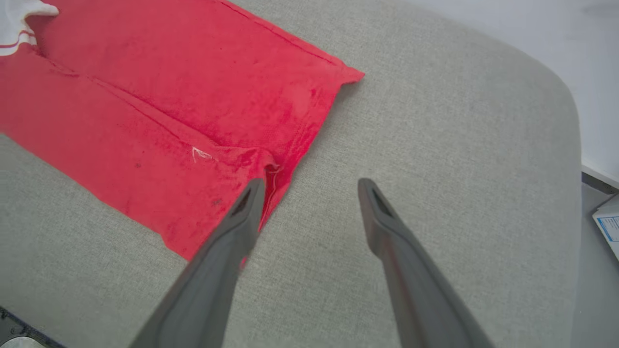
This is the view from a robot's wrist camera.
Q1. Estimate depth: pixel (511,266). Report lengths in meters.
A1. 0.214 m

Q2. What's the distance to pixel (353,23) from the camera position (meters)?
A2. 0.278 m

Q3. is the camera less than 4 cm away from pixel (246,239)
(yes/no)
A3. no

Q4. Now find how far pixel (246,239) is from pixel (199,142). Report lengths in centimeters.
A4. 15.1 cm

